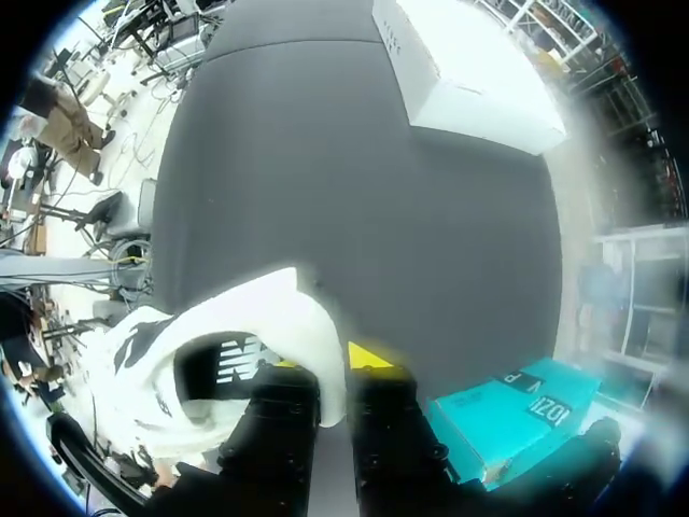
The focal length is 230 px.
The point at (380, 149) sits 26.3 cm from the camera.
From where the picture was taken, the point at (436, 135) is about 26.6 cm away.
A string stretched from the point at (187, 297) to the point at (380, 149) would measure 31.7 cm.
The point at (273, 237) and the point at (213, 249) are 8.1 cm apart.
